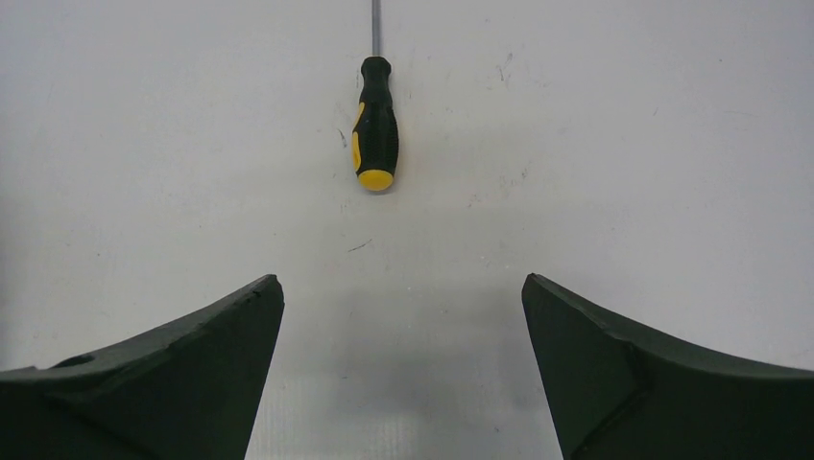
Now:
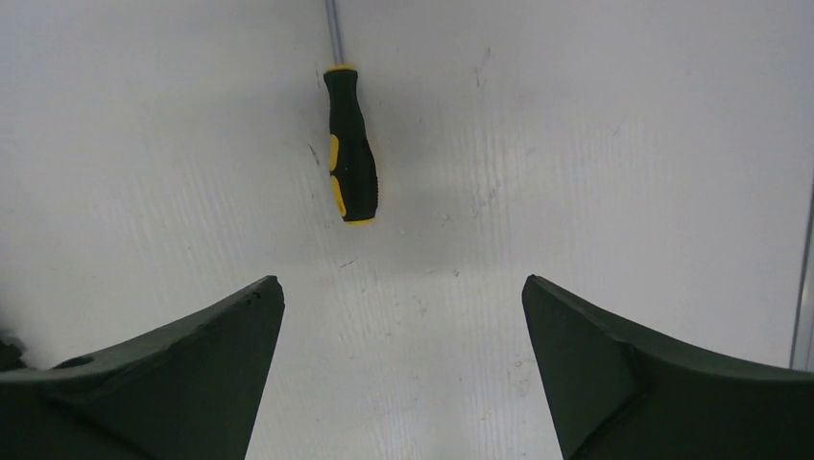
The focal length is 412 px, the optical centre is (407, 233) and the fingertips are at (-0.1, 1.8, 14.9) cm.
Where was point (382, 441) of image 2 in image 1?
out of view
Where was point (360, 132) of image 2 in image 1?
[386, 101]
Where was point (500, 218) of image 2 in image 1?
[531, 198]
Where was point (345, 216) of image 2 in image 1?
[359, 168]
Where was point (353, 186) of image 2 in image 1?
[372, 137]
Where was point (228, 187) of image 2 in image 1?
[257, 168]
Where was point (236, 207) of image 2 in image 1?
[259, 186]
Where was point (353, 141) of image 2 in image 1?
[378, 104]
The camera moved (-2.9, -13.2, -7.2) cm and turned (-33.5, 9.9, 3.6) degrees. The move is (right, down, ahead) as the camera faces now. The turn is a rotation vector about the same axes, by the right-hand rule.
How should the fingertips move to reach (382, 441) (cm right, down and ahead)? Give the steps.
Same point in image 1: out of view, so can't triangulate
Depth by eye ≈ 29.3 cm
Right of the camera = (x - centre x) × depth / focal length = (382 - 407) × 29.3 / 412 = -1.8 cm
Down from the camera = (y - centre y) × depth / focal length = (441 - 233) × 29.3 / 412 = 14.8 cm
Offset = (right, down, depth) - fingertips = (-1.8, 14.8, 29.3) - (-0.1, 1.8, 14.9) = (-1.7, 13.0, 14.4) cm
If I closed now, would that point be between the fingertips? no
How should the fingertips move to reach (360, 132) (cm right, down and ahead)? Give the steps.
Same point in image 1: (386, 101)
Lens distortion: small
Corrected for the turn = (386, 101) rotated by (33.5, -9.9, -3.6) degrees = (256, -289)
Shift in y = -289 - 132 = -421 px
Pixels from centre = -289 - 233 = -522 px
Depth = (focal length × move down - pixels from centre × move ahead) / shift = (412 × (-13.2) - (-522) × (-7.2)) / (-421) = (-5438.4 - 3758.4) / (-421) = -9196.8 / (-421) = 21.8 cm
Right of the camera = (x - centre x) × depth / focal length = (360 - 407) × 21.8 / 412 = -2.5 cm
Down from the camera = (y - centre y) × depth / focal length = (132 - 233) × 21.8 / 412 = -5.3 cm
Offset = (right, down, depth) - fingertips = (-2.5, -5.3, 21.8) - (-0.1, 1.8, 14.9) = (-2.4, -7.1, 6.9) cm
If I closed now, would that point be between the fingertips? no
